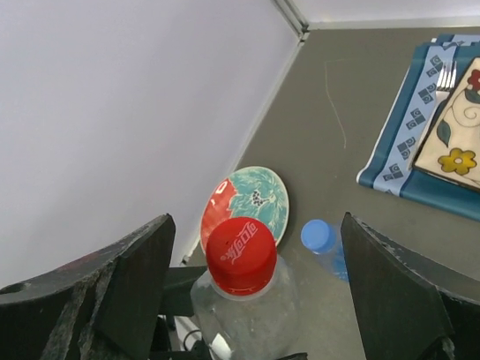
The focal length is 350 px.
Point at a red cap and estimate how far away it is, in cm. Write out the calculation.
Position in the image: (242, 246)
Edges: (235, 218), (248, 294)
Size in the image = √((248 − 235)² + (294 − 218)²) = 77 px
True size ≈ 3.3 cm
Depth = focal length × true size / size in the image = 350 × 3.3 / 77 = 15.0 cm
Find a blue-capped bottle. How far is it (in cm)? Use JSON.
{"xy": [320, 236], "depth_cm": 34.9}
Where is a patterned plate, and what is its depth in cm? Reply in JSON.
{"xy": [253, 191], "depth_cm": 71.2}
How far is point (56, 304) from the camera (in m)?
0.064
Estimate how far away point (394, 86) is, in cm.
63.7
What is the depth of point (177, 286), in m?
0.213
